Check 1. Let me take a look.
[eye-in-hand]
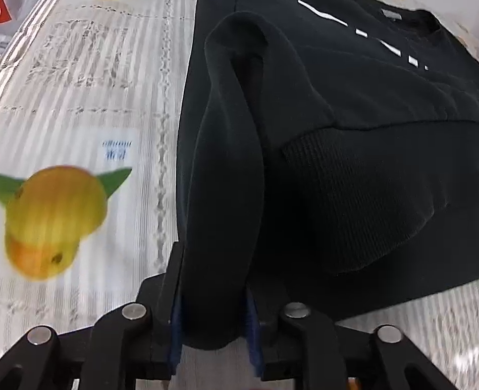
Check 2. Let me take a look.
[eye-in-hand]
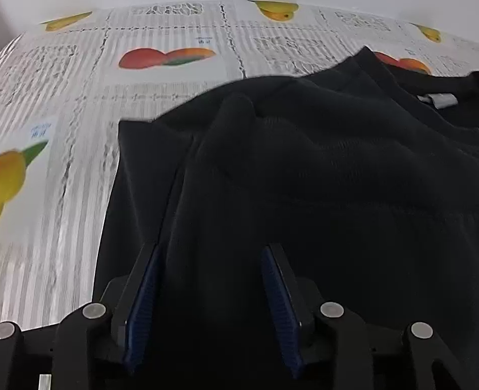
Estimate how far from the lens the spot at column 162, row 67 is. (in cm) The spot at column 162, row 67 sits 23.1cm from the camera.
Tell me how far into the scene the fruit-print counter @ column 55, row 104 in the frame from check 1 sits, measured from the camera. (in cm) From the look of it, the fruit-print counter @ column 55, row 104 in the frame from check 1 is 16.3cm from the camera.
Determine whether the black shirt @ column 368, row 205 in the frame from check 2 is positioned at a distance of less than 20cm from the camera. Yep.
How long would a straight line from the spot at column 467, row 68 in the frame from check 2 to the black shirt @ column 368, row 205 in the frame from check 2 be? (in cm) The direct distance between the spot at column 467, row 68 in the frame from check 2 and the black shirt @ column 368, row 205 in the frame from check 2 works out to 34.2cm.
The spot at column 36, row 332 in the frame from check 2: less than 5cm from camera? Nope.
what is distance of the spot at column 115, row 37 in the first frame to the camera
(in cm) The scene depth at the spot at column 115, row 37 in the first frame is 20.2cm.
